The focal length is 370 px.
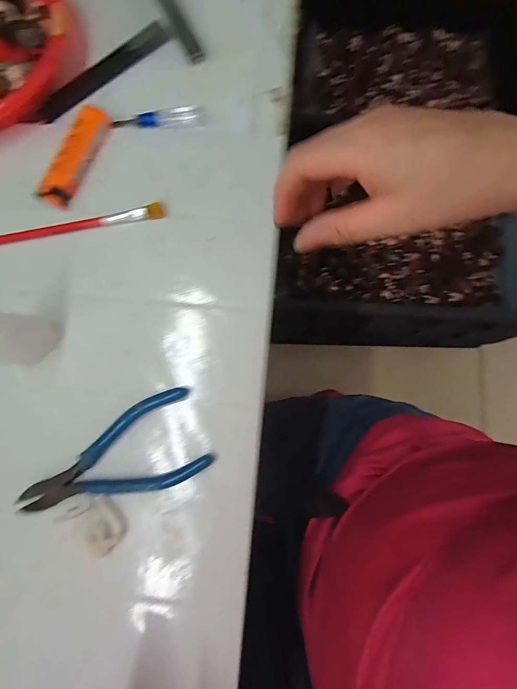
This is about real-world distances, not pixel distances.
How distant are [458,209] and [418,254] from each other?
0.586m

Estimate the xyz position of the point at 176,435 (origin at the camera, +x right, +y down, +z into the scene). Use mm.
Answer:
(-57, 63, 257)

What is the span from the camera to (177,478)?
242mm

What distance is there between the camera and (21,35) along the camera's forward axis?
28.1 centimetres

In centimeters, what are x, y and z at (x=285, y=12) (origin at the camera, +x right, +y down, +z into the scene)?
(2.2, -27.2, 30.3)

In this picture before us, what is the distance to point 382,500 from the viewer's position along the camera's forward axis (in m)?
0.309

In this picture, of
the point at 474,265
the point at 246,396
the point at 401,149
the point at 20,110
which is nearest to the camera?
the point at 401,149

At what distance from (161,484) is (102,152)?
0.806ft

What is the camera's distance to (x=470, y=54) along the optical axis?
0.843 metres

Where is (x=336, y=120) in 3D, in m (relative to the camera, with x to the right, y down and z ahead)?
(0.170, -0.491, 0.810)

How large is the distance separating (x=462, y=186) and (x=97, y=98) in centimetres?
26.7

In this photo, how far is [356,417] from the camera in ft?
1.409

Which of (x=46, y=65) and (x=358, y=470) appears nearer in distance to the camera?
(x=46, y=65)

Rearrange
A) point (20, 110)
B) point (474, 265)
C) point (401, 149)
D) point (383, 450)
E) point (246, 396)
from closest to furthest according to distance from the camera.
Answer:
point (401, 149) < point (246, 396) < point (20, 110) < point (383, 450) < point (474, 265)

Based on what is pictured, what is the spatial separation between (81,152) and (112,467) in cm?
23.1

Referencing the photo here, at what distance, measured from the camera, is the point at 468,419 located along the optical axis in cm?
101.1

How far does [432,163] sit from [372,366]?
2.722 ft

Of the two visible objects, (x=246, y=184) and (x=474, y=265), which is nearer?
(x=246, y=184)

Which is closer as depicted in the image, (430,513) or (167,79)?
(430,513)

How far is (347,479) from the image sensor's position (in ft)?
1.198

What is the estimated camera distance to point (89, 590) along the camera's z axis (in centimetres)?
26.3

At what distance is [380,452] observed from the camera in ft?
1.184

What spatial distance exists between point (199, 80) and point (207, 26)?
0.151 ft
